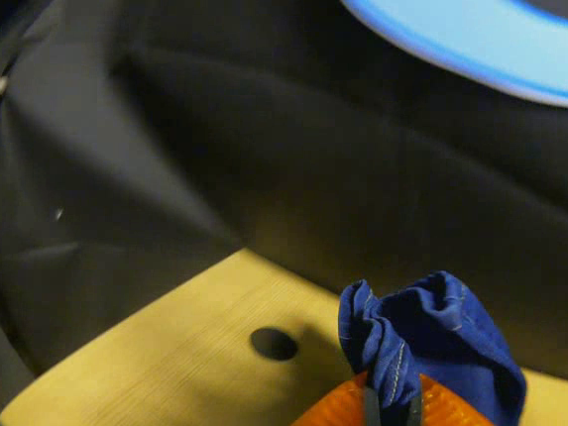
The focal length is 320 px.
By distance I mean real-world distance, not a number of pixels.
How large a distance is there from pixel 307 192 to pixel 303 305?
138 millimetres

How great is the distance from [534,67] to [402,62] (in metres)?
0.09

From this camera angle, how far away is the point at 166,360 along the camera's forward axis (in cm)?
22.9

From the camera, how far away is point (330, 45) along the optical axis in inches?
7.72

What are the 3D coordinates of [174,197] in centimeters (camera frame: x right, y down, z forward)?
(-12.6, -2.1, 34.6)

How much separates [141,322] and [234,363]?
0.10m

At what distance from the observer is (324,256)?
312mm

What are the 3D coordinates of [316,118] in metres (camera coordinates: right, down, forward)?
(0.021, -0.081, 0.231)

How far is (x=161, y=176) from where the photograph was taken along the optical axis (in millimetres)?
338

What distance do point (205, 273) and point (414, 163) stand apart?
254 millimetres

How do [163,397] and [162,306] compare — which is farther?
[162,306]

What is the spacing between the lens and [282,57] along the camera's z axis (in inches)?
8.69

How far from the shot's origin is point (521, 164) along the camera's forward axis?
0.16 metres

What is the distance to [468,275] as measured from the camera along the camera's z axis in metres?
0.23

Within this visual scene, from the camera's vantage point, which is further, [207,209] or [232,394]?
[207,209]

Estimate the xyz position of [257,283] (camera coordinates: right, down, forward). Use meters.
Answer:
(-0.032, 0.086, 0.343)

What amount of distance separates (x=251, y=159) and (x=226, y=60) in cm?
10.4

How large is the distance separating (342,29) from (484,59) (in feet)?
0.33

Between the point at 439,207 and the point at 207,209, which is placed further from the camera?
the point at 207,209

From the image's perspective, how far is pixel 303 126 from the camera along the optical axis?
0.24 m

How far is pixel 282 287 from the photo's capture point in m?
0.34
